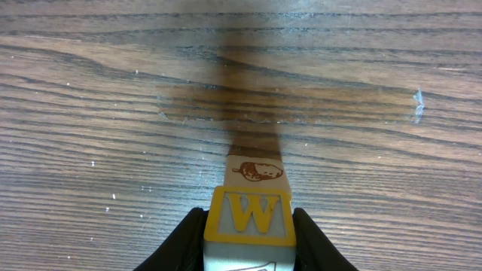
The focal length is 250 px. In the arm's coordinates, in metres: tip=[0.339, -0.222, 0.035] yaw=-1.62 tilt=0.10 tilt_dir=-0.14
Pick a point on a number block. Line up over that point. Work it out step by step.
Number block: at (250, 238)
Spot straight below the gripper: (239, 222)
Offset right in the picture ≈ 0.004 m
Offset up in the picture ≈ 0.005 m (measured in the arm's xy plane; from this camera angle, the point appears below the landing spot)
Picture right, in the arm's axes = (cos(yaw), sin(yaw)) = (cos(-1.62), sin(-1.62)) = (-0.049, -0.999)
Picture up, in the arm's axes = (-sin(yaw), cos(yaw)) = (0.999, -0.049)
Move = offset right * picture right + offset up * picture up = 0.004 * (-0.049, -0.999) + 0.005 * (0.999, -0.049) = (0.005, -0.004) m
Target = tip + move = (0.339, -0.222) + (0.005, -0.004) = (0.344, -0.226) m
Length of the move = sqrt(0.005^2 + (-0.004)^2) = 0.006 m
Lined up before the move (within 0.02 m)? 0.006 < 0.02, so yes
